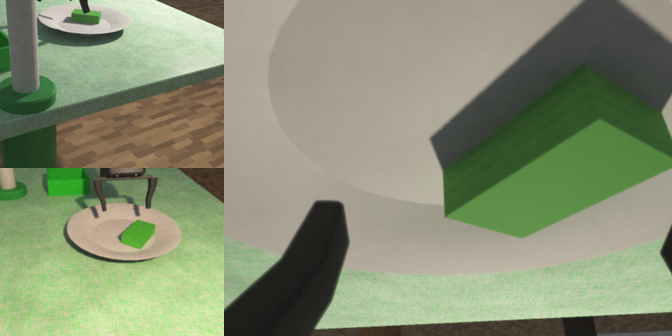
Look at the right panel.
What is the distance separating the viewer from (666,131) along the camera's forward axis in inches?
5.35

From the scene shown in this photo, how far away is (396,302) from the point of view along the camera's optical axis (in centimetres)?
35.1

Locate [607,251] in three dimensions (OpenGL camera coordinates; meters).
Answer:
(0.076, -0.040, -0.202)

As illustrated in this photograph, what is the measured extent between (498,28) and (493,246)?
0.13 meters

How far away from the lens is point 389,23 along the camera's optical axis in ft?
0.35

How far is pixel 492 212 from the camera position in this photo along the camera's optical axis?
155 mm

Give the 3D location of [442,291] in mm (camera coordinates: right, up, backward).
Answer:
(-4, -97, -328)

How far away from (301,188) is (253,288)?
0.09 m

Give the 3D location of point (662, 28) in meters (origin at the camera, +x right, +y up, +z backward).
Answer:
(0.056, 0.036, -0.112)

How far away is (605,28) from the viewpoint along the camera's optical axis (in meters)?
0.11

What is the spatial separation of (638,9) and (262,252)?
226 millimetres

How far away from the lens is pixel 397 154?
0.16 m

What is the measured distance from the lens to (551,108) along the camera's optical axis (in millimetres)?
126

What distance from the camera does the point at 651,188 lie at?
17.1 centimetres

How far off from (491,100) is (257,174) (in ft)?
0.29

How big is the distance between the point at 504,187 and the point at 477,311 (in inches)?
11.04

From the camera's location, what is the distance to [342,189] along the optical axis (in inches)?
6.84
